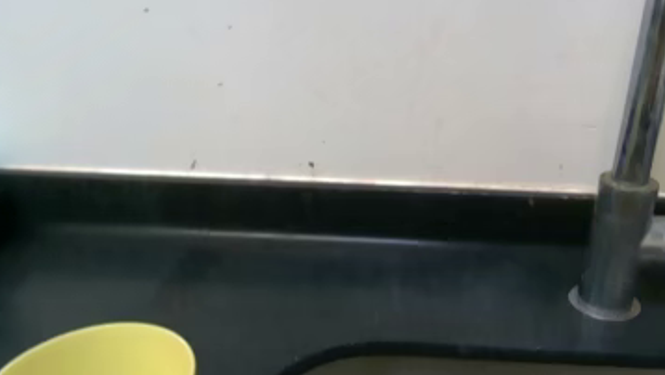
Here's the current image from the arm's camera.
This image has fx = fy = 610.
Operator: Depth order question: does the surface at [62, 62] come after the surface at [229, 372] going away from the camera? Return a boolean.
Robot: True
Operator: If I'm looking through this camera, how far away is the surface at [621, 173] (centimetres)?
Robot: 37.8 centimetres.
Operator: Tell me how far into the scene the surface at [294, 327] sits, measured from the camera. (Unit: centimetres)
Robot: 40.9 centimetres.
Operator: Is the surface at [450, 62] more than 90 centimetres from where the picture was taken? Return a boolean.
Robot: False
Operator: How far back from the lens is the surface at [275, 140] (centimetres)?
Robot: 51.8 centimetres.
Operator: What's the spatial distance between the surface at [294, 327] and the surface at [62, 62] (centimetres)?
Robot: 30.0 centimetres.
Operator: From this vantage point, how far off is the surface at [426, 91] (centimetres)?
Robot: 48.2 centimetres.
